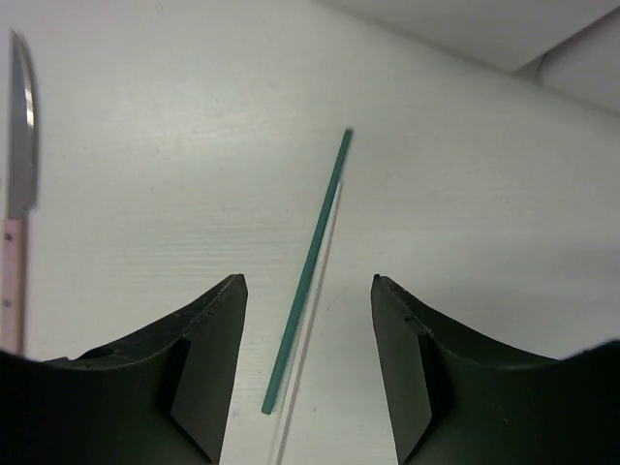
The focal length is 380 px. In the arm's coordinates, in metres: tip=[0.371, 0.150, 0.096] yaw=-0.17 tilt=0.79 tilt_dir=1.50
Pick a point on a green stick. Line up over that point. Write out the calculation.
Green stick: pixel (308, 272)
Going straight down, the gripper lands at: (324, 254)
Gap right in the picture ≈ -0.010 m
Gap up in the picture ≈ -0.012 m
Picture right, in the arm's axes = (cos(yaw), sin(yaw)) = (cos(-0.17), sin(-0.17)) = (0.986, -0.169)
Picture up, in the arm's axes = (-sin(yaw), cos(yaw)) = (0.169, 0.986)
Move = gap right × picture right + gap up × picture up = -0.010 × (0.986, -0.169) + (-0.012) × (0.169, 0.986) = (-0.012, -0.010) m
Target = tip + move = (0.371, 0.150) + (-0.012, -0.010) = (0.359, 0.140) m
Length of the move = √((-0.012)² + (-0.010)²) = 0.016 m
Lined up before moving (within 0.02 m)? 0.016 < 0.02, so yes
